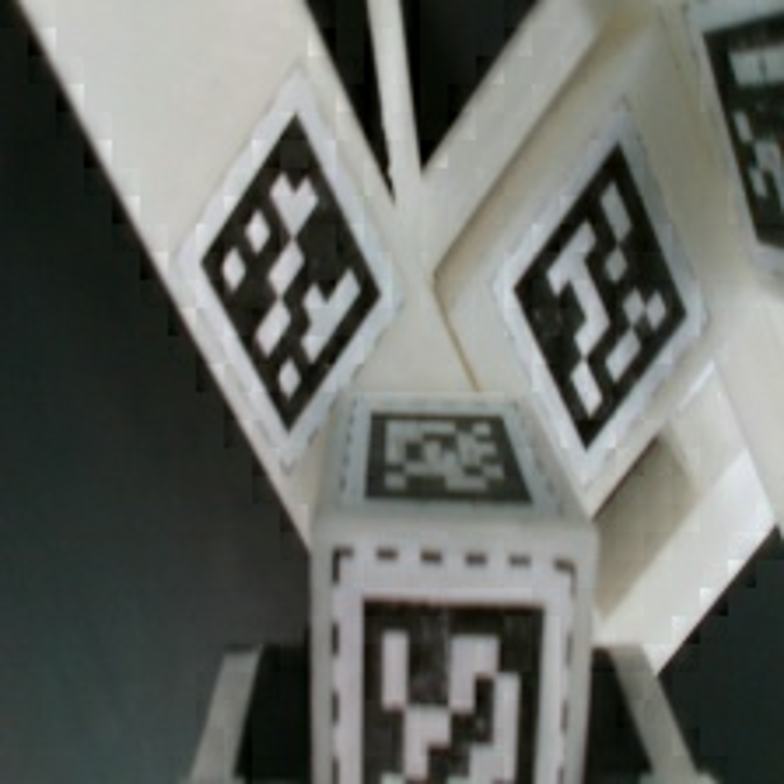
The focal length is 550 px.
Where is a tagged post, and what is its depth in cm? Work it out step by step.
Pixel: (442, 561)
Edge pixels: (313, 588), (593, 588)
Span in the image = 593 − 313 = 280 px
Actual span ≈ 2.9 cm
Depth = focal length × actual span ÷ span in the image = 550 × 2.9 ÷ 280 = 5.7 cm
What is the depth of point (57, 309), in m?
0.185
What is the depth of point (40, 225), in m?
0.180
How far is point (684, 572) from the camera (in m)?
0.178
